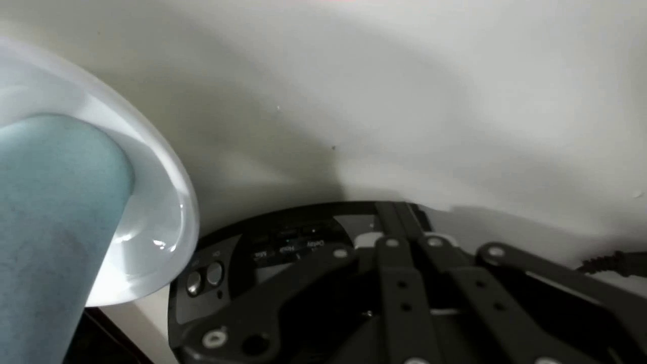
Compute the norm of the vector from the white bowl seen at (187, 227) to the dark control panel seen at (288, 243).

Roughly 5 cm.

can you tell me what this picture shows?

a close-up of a white surface with a white dish and a pale blue rounded object on the left, and a black device with buttons behind dark gripper parts at the bottom.

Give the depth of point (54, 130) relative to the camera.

Roughly 15 cm.

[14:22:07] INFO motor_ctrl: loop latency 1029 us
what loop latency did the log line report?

1029 us

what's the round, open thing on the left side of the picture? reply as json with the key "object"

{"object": "white bowl"}

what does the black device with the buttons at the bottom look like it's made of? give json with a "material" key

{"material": "plastic"}

